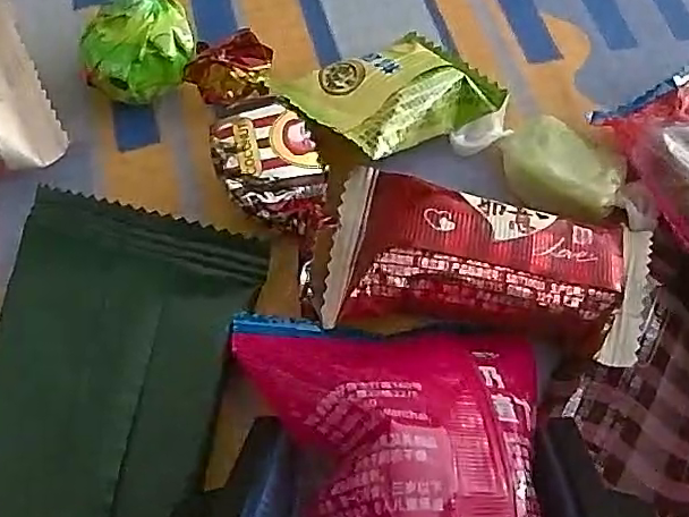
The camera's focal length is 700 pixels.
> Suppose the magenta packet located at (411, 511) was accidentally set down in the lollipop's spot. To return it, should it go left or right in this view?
right
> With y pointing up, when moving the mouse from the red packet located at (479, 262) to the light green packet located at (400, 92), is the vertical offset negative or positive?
positive
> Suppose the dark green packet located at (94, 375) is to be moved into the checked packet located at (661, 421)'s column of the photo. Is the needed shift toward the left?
no
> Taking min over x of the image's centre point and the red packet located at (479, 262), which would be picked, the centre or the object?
the centre
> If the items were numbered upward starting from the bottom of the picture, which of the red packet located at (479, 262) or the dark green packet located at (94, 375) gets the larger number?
the red packet
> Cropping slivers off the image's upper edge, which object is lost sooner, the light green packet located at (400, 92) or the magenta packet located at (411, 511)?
the light green packet
